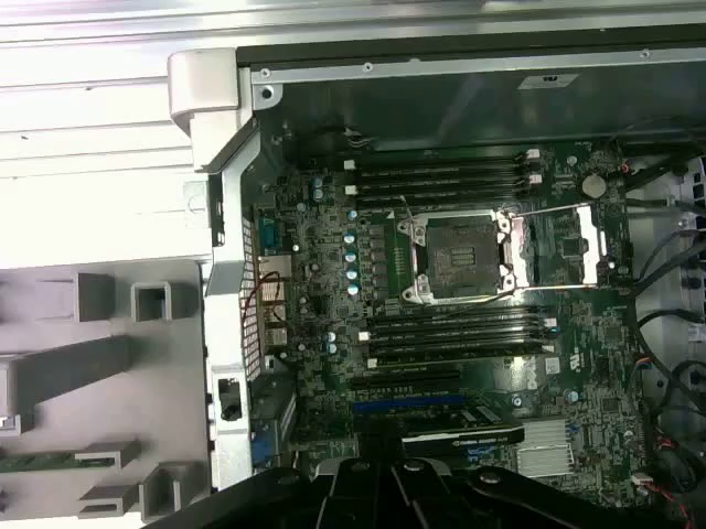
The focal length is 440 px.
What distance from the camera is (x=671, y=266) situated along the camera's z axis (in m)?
0.31

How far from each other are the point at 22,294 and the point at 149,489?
19.4 cm

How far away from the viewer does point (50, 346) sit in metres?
0.36

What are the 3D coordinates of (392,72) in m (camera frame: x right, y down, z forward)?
(0.019, -0.096, 0.212)

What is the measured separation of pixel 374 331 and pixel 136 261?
211mm

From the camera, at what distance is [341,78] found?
211mm

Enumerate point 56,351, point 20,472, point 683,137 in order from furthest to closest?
point 683,137, point 20,472, point 56,351

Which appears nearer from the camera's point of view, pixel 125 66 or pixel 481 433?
pixel 481 433

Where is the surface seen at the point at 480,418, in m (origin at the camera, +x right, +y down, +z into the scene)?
(0.088, 0.103, 0.300)

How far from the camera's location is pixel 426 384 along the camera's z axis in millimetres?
354

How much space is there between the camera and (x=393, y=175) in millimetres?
359

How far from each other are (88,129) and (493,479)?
416 millimetres

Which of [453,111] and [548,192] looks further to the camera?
[548,192]

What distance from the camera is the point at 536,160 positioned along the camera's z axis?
34.6 cm

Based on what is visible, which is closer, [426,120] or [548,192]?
[426,120]

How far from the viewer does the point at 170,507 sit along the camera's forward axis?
33.5 centimetres

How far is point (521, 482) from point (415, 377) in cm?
25.0

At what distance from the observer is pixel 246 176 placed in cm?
23.2

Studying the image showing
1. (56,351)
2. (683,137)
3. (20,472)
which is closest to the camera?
(56,351)

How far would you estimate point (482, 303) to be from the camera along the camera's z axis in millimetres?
358

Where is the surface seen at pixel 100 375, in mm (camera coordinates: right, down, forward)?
(-189, 79, 325)

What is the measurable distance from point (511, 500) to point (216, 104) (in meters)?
0.20

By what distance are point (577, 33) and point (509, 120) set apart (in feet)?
0.33
